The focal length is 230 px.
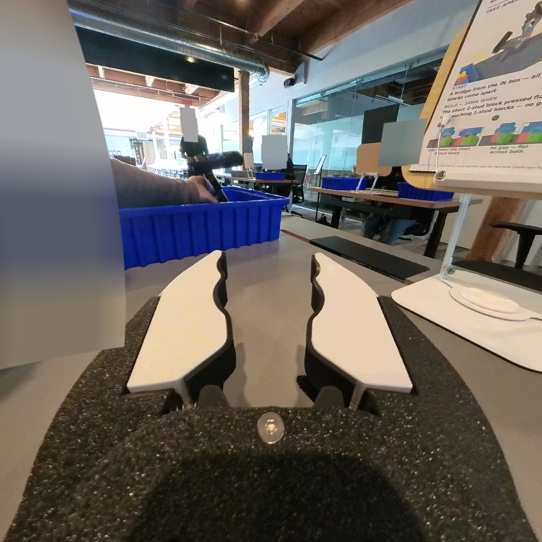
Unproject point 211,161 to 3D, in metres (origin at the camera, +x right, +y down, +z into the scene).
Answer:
(-0.138, -0.255, 0.529)

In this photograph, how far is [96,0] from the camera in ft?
10.234

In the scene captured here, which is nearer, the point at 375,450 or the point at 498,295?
the point at 375,450

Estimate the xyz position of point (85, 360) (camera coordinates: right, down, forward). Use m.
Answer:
(-0.171, 0.082, 0.209)

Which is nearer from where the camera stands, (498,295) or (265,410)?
(265,410)

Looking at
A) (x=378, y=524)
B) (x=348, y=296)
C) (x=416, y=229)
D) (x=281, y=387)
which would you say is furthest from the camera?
(x=416, y=229)

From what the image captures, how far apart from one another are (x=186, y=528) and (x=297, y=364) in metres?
0.187

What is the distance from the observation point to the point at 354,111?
168.11 inches

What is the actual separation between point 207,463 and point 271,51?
6458 mm

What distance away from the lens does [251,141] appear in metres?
3.533

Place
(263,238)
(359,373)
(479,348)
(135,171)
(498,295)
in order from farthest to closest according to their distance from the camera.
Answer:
(263,238) → (135,171) → (498,295) → (479,348) → (359,373)

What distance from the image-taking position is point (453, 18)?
2.776 m

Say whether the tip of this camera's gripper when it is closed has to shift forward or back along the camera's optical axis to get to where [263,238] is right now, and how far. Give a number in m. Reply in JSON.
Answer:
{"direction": "forward", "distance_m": 0.407}

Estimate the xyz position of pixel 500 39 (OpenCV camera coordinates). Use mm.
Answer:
(286, -288, 283)

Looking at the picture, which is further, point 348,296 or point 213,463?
point 348,296

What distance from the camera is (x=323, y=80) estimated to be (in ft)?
14.937

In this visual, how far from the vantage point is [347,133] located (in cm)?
443.4

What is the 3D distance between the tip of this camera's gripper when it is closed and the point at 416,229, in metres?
2.357

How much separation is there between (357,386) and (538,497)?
17.8cm

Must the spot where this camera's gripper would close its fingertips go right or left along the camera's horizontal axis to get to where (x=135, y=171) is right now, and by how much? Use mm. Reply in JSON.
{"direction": "left", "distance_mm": 245}

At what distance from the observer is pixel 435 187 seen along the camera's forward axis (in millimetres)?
328

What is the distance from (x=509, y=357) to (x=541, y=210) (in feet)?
11.895

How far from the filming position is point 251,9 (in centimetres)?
390.5

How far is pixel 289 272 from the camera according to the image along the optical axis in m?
0.403

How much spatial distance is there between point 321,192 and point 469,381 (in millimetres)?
2186

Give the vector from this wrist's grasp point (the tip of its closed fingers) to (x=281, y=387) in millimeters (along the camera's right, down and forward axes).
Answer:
(9, 108, 48)

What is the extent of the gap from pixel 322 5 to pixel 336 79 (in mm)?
1022
